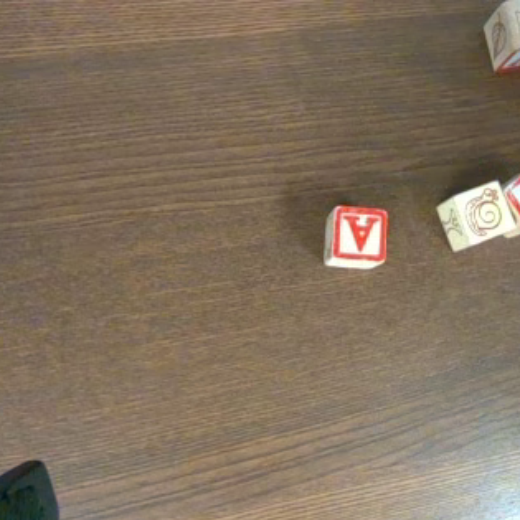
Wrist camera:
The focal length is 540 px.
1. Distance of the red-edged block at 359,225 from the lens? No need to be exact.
Roughly 30 cm.
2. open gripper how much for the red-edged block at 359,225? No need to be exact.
I'd say 3 cm.
